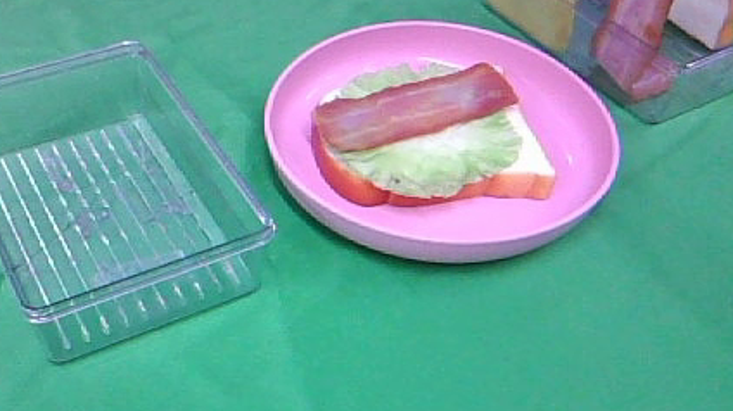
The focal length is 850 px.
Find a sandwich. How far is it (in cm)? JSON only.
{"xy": [433, 133], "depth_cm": 51.8}
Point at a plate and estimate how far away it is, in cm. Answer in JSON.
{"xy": [479, 228], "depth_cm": 49.6}
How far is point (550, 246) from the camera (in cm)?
49.4
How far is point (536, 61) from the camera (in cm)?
56.1
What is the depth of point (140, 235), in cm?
49.6
